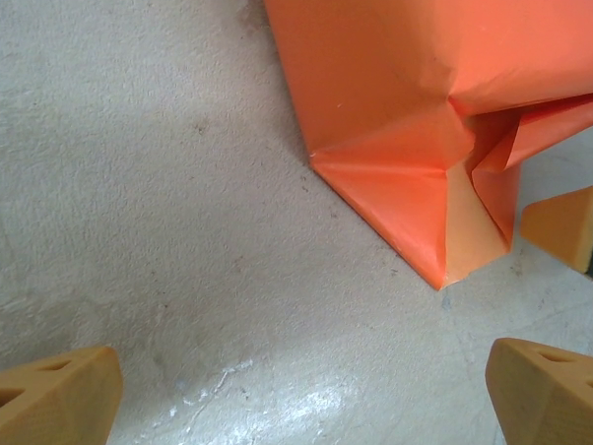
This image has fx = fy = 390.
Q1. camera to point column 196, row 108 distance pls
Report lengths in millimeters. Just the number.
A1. 127

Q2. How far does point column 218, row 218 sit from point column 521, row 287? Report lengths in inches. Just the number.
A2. 6.7

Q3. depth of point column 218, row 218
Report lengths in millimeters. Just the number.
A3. 128

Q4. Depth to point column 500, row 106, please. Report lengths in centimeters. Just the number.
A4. 10.8

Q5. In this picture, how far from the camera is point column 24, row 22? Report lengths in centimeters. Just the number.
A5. 10.5

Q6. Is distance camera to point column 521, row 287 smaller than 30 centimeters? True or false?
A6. true

